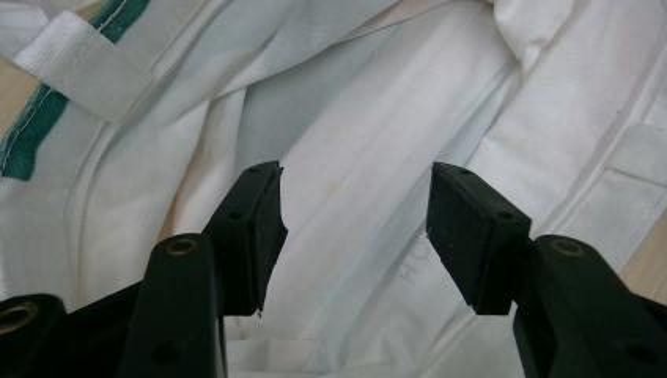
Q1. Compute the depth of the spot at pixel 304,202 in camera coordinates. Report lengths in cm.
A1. 19.1 cm

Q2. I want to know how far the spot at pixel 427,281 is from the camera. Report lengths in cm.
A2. 15.0 cm

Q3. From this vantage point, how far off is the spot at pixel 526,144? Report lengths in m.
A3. 0.169 m

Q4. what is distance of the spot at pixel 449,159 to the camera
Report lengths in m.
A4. 0.177 m

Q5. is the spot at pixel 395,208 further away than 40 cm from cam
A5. nope

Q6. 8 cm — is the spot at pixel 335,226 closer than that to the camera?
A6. nope

